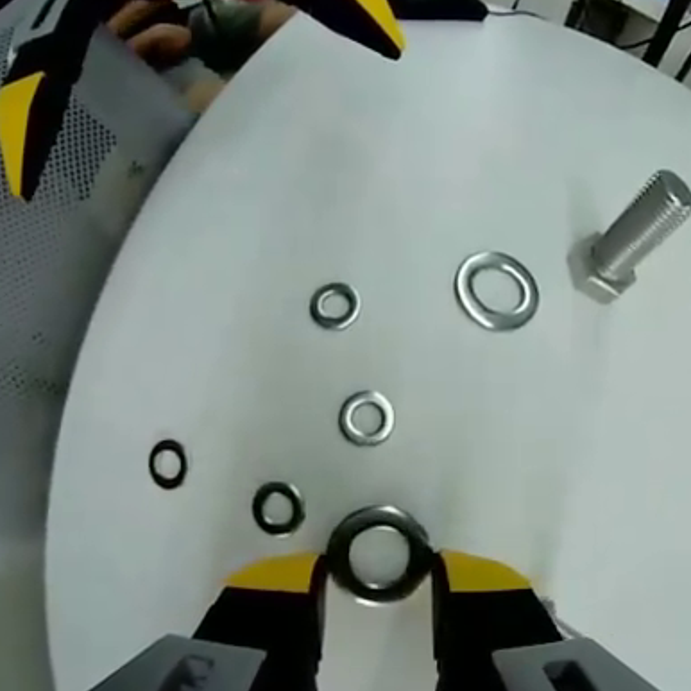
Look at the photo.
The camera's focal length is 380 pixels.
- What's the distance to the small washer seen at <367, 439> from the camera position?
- 13.3 centimeters.
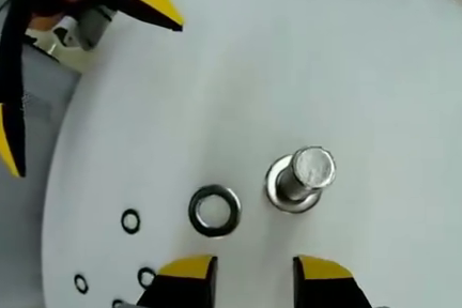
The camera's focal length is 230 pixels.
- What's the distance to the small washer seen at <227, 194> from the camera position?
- 14.9 centimeters.
